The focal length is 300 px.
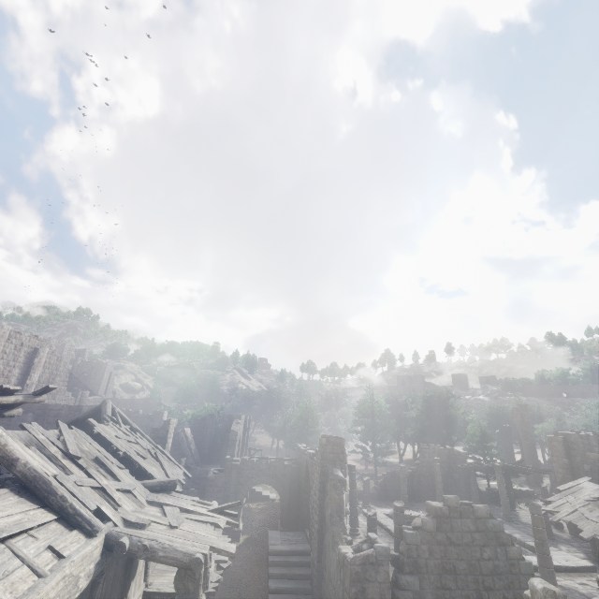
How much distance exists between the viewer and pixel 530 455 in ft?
131

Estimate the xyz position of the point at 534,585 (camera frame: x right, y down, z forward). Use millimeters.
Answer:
(3153, 3830, 4012)

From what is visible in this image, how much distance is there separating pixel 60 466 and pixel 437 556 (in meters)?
12.5

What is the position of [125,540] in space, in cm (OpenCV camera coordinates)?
(-430, 598, 743)

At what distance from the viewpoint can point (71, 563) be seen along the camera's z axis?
19.9ft

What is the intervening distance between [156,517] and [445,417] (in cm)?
5170

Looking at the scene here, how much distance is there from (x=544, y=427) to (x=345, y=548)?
59.1m

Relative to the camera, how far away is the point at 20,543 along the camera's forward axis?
5.77 metres

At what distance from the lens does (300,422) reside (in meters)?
34.8

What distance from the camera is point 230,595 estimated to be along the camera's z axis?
14.6m

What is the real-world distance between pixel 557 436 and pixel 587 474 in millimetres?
2645

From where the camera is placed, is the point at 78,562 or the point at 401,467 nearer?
the point at 78,562

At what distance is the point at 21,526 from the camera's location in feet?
19.4

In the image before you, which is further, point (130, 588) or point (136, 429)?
point (136, 429)

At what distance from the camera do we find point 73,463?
891cm

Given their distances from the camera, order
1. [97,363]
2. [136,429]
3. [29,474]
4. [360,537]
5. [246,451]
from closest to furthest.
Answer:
[29,474] < [136,429] < [360,537] < [246,451] < [97,363]

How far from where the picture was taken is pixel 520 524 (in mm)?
23172

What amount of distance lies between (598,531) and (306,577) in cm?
1473

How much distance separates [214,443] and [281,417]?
16.0 metres

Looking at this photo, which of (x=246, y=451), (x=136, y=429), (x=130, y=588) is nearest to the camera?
(x=130, y=588)

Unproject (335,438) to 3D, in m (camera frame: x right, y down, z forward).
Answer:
(1.94, 7.50, 16.16)

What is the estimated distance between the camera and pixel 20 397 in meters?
10.6

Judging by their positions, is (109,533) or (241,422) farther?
(241,422)
